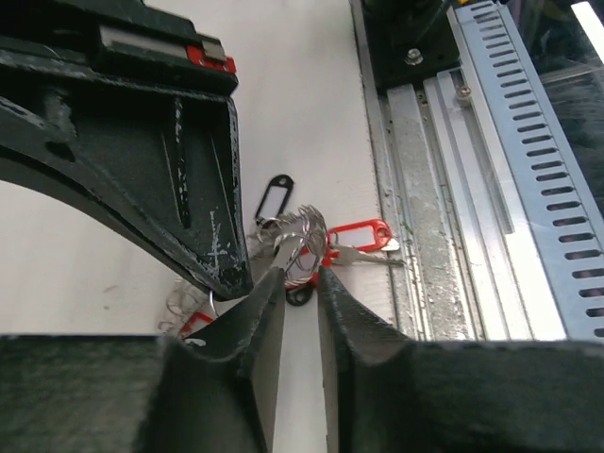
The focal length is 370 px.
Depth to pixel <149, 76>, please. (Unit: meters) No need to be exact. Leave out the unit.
0.13
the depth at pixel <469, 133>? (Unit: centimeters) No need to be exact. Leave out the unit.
27
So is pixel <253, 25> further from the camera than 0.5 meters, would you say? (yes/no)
No
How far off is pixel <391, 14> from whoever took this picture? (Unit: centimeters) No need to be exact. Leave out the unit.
33
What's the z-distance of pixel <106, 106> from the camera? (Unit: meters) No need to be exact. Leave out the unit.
0.13
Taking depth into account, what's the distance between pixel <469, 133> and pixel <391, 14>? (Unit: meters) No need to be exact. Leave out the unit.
0.14
